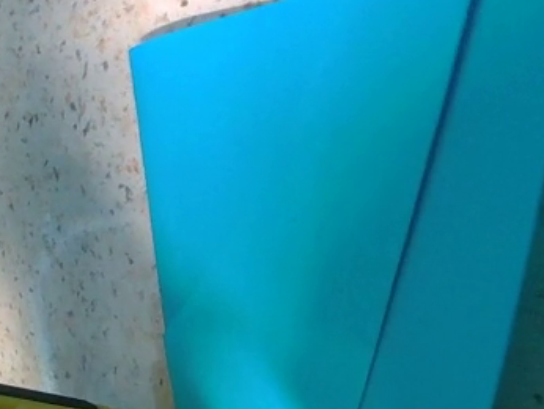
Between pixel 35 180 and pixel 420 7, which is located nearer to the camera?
pixel 420 7

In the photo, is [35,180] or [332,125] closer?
[332,125]

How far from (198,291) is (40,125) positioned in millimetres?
79

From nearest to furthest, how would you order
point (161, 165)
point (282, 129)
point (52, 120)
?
point (282, 129) < point (161, 165) < point (52, 120)

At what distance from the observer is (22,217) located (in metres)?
0.184

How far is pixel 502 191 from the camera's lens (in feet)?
0.229

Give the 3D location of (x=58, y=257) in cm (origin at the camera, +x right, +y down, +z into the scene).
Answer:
(-5.9, 1.5, 16.9)

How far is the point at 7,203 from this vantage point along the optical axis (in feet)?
0.629

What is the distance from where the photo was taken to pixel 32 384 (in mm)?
196

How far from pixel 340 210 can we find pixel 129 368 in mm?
84

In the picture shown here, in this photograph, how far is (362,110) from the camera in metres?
0.085

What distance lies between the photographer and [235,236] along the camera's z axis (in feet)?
0.359

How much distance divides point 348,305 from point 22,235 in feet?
0.427

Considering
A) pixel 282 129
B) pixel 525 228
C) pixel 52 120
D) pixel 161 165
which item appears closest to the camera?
pixel 525 228

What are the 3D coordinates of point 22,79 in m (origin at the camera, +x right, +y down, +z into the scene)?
(-0.069, -0.035, 0.173)

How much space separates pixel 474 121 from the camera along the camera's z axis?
0.072 meters

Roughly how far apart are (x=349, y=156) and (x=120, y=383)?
9.8 centimetres

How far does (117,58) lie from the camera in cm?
13.7

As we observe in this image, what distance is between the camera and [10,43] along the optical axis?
6.91 inches

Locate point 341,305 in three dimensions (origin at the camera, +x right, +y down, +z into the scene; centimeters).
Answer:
(1.0, 1.5, 9.0)

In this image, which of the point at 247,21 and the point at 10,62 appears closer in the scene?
the point at 247,21

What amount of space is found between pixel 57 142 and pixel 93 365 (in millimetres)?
60

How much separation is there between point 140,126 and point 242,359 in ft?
0.175
